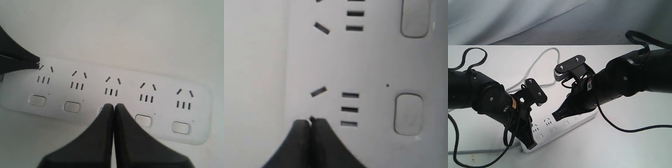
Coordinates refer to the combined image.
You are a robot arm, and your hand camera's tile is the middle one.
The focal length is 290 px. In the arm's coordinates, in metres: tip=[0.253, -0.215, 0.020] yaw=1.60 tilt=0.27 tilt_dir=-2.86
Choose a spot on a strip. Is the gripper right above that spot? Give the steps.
Strip: at (374, 59)
Going straight down, the gripper lands at: (316, 126)
Offset right in the image ≈ 0.027 m
Offset up in the image ≈ 0.037 m
Image right, in the arm's axes = (cos(yaw), sin(yaw)) = (cos(1.60), sin(1.60)) = (-0.029, 1.000)
Image up, in the arm's axes = (-sin(yaw), cos(yaw)) = (-1.000, -0.029)
Move = offset right · image right + offset up · image up = 0.027 · (-0.029, 1.000) + 0.037 · (-1.000, -0.029) = (-0.038, 0.026) m
New position = tip + move = (0.253, -0.215) + (-0.038, 0.026) = (0.215, -0.189) m
Length of the move = √((-0.038)² + 0.026²) = 0.046 m
Lined up (within 0.02 m)? 0.046 ≥ 0.02, so no
